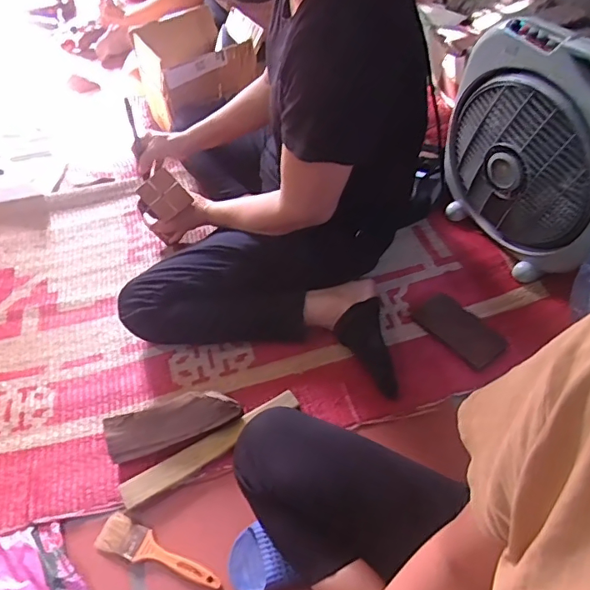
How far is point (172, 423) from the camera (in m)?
0.74
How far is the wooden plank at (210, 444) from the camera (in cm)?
76.9
